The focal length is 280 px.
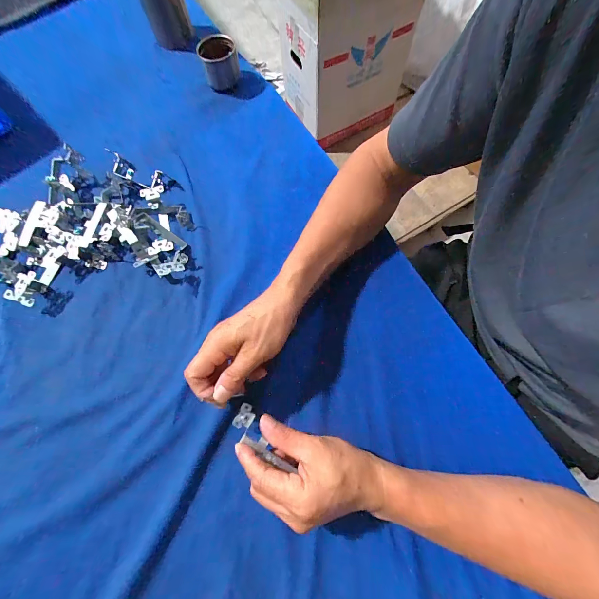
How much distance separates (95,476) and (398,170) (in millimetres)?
499

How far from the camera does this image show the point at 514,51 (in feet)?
0.640

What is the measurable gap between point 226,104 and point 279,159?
0.156 m

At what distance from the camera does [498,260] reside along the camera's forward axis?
0.981 feet

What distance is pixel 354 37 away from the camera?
88.2 cm

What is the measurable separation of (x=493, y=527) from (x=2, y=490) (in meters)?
0.506

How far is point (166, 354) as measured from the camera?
0.355m

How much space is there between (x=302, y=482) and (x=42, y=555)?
29.7 cm

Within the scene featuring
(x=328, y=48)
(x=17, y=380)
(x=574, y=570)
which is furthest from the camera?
(x=328, y=48)

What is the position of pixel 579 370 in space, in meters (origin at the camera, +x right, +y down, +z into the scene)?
(0.255, 0.065, 0.257)

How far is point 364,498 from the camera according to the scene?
257 millimetres

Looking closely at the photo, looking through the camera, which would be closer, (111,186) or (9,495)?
(9,495)

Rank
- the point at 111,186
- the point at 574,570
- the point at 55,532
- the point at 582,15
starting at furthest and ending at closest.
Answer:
1. the point at 111,186
2. the point at 55,532
3. the point at 574,570
4. the point at 582,15

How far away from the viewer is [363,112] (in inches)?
47.99

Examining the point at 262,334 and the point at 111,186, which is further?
the point at 111,186

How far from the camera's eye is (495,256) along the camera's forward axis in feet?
0.988

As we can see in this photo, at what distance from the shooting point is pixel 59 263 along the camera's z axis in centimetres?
39.0

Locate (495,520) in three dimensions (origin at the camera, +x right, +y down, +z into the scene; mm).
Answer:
(174, 196, 251)

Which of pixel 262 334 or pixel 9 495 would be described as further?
pixel 9 495

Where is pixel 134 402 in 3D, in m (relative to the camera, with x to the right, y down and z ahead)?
(-0.200, 0.125, 0.341)

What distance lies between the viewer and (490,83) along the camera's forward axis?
0.218 meters

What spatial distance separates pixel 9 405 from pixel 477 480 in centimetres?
53.4

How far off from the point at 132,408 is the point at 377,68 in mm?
1283
